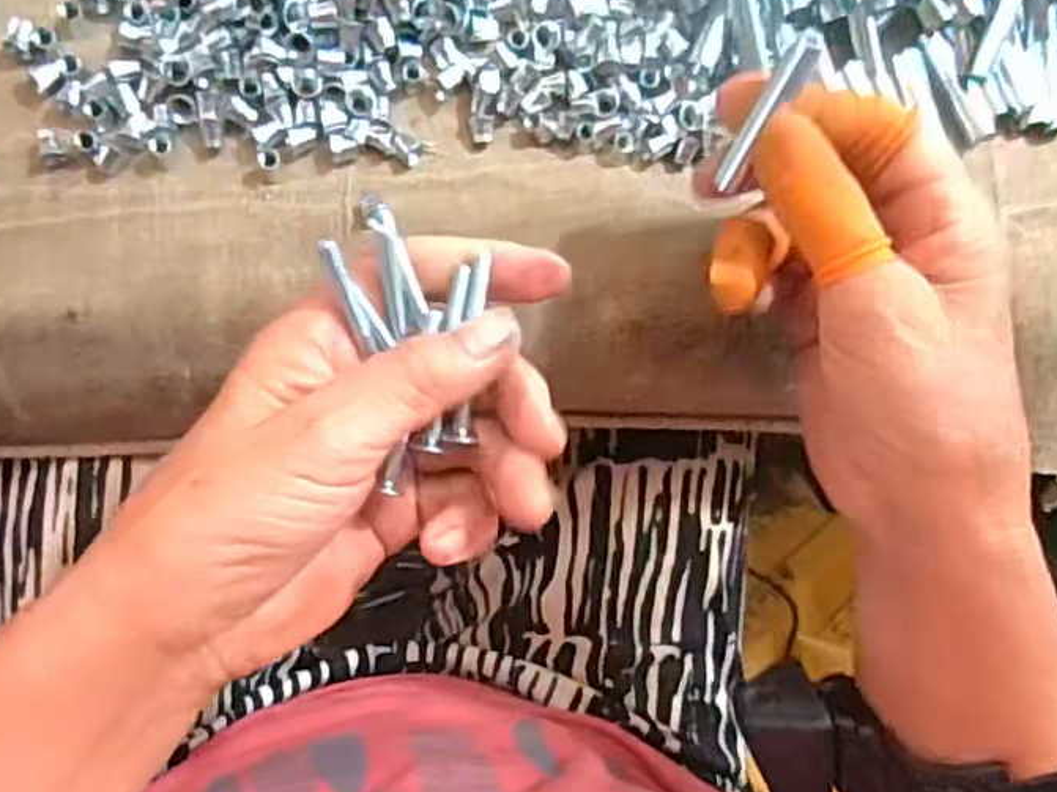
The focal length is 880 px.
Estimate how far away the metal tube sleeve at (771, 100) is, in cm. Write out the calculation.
Edge pixels: (818, 32), (714, 193)
Physical size ≈ 5.6 cm
Size in the image = √((818 - 714)² + (193 - 32)²) = 192 px
Distance = focal length × physical size / size in the image = 880 × 5.6 / 192 = 25.7 cm
